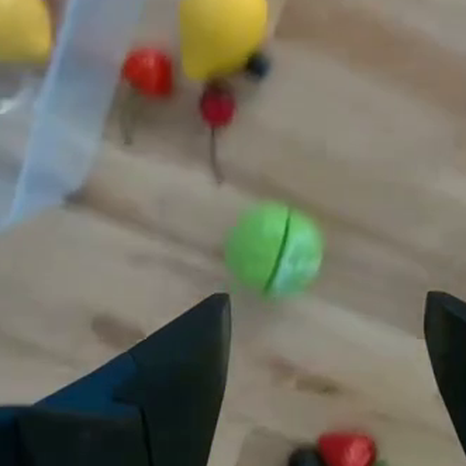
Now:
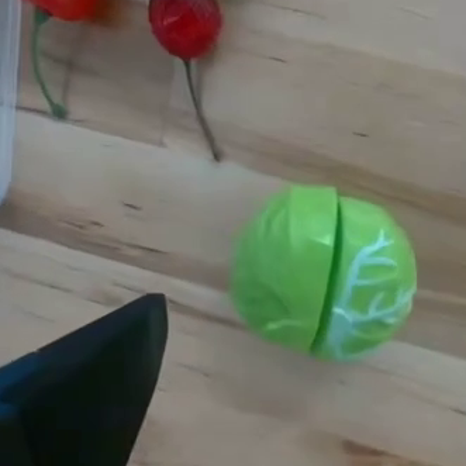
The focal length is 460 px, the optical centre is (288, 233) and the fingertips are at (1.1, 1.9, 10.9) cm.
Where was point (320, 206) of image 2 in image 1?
[279, 216]
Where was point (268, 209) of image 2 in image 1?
[251, 214]
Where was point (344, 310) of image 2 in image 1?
[285, 263]
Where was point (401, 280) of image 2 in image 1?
[315, 253]
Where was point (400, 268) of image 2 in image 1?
[315, 247]
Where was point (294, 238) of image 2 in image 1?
[265, 231]
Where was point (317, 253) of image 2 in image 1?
[275, 236]
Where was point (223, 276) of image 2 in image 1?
[213, 248]
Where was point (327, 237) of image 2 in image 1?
[280, 231]
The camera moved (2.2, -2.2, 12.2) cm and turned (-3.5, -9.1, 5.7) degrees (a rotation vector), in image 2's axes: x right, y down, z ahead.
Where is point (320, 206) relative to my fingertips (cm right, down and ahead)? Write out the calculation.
In image 1: (279, 216)
Lens distortion: small, but the shift is too small to rely on once the turn is undone
Depth by eye ≈ 12.1 cm
Right of the camera = (x - centre x) · depth / focal length = (320 - 288) · 12.1 / 460 = 0.8 cm
Down from the camera = (y - centre y) · depth / focal length = (206 - 233) · 12.1 / 460 = -0.7 cm
Offset = (right, down, depth) - fingertips = (0.8, -0.7, 12.1) - (1.1, 1.9, 10.9) = (-0.3, -2.6, 1.2) cm
Is that point where the fingertips would close? no
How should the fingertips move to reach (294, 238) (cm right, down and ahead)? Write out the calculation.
In image 1: (265, 231)
Lens distortion: too large to triangulate
Depth by eye ≈ 11.7 cm
Right of the camera = (x - centre x) · depth / focal length = (294 - 288) · 11.7 / 460 = 0.2 cm
Down from the camera = (y - centre y) · depth / focal length = (238 - 233) · 11.7 / 460 = 0.1 cm
Offset = (right, down, depth) - fingertips = (0.2, 0.1, 11.7) - (1.1, 1.9, 10.9) = (-0.9, -1.8, 0.8) cm
Is that point where the fingertips would close? maybe
